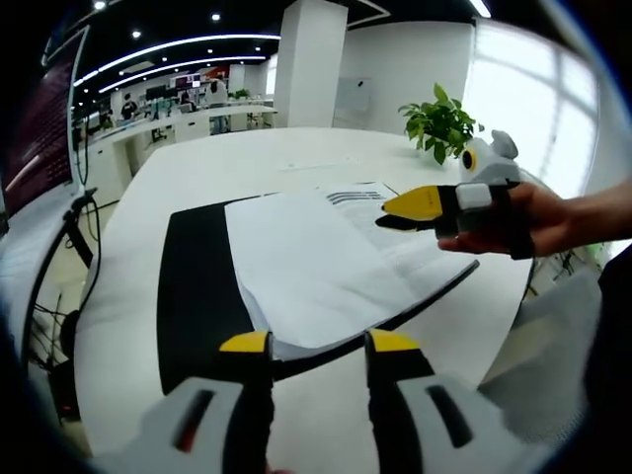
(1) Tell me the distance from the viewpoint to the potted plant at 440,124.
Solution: 692 millimetres
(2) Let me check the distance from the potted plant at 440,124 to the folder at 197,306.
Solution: 1005 millimetres
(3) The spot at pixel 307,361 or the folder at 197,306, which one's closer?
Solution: the spot at pixel 307,361
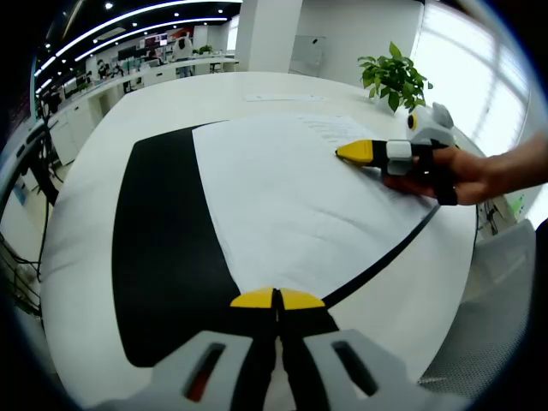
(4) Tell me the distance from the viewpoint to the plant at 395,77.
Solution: 534 millimetres
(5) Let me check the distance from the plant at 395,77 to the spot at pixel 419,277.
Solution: 872 millimetres
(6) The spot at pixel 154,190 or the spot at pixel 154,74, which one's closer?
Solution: the spot at pixel 154,190
